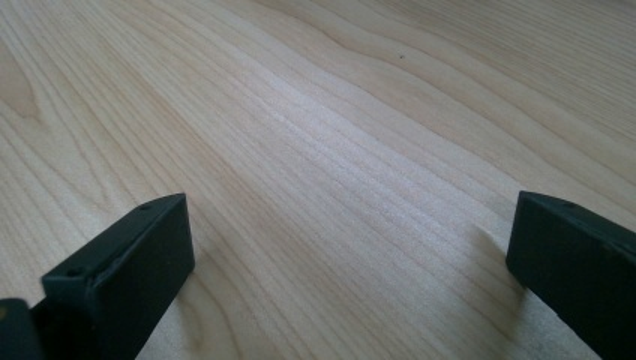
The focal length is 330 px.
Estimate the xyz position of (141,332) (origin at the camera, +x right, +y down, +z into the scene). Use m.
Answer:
(-0.033, 0.029, 0.062)

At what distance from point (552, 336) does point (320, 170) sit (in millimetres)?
78

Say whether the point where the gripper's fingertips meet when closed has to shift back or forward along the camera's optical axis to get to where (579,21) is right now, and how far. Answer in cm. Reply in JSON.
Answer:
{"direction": "forward", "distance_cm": 3.0}

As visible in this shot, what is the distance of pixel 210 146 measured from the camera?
11.0 centimetres

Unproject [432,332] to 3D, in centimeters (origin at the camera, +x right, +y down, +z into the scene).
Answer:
(3.0, 4.0, 8.5)

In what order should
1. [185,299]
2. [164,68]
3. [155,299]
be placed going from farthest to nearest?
[164,68] > [185,299] > [155,299]

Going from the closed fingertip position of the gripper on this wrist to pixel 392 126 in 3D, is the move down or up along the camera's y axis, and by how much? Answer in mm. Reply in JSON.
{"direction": "up", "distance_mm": 25}

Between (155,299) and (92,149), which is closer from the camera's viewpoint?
(155,299)

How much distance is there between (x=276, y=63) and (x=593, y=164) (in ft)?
0.386

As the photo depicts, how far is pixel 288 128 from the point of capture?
114mm

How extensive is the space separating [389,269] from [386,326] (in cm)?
1.5

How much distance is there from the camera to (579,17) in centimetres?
14.3

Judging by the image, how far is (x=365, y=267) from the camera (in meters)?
0.093

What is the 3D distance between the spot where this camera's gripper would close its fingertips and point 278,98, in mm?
44

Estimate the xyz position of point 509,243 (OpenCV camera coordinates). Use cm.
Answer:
(5.7, 1.9, 9.6)

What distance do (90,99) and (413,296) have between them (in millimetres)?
129

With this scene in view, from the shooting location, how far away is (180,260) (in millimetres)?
75

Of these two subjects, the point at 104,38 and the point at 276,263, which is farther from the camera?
the point at 104,38

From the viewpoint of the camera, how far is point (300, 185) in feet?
0.342

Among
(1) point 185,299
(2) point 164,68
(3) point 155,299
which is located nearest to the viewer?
(3) point 155,299

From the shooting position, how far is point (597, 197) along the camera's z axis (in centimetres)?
10.4

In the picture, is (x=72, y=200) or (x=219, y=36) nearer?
(x=72, y=200)

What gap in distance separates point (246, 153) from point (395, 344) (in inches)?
2.83

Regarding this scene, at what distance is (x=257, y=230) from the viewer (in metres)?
0.097

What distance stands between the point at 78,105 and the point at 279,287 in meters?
0.099

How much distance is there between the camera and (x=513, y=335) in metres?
0.085

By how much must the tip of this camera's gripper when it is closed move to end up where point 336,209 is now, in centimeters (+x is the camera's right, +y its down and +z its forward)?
(-0.3, 0.3, -1.2)
